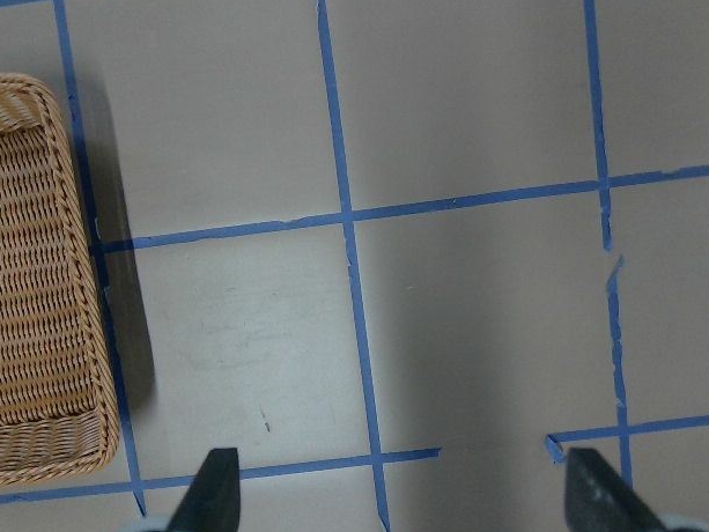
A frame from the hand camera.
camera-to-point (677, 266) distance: 502 millimetres
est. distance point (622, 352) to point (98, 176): 523 millimetres
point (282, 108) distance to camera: 497 millimetres
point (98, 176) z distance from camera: 506 millimetres
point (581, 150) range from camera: 494 millimetres
